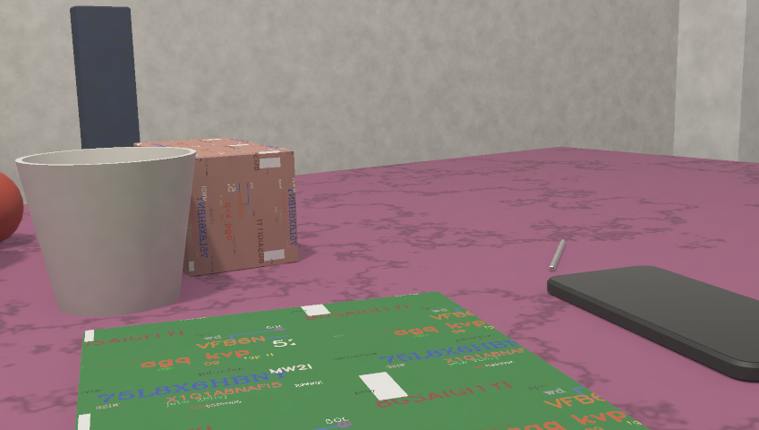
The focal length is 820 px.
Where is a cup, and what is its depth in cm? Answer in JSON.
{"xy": [111, 225], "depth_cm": 40.7}
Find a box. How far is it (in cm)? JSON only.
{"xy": [238, 206], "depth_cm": 50.6}
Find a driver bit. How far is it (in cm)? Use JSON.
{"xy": [557, 256], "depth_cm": 51.6}
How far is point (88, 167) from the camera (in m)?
0.40
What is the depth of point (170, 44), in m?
3.08
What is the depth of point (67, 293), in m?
0.42
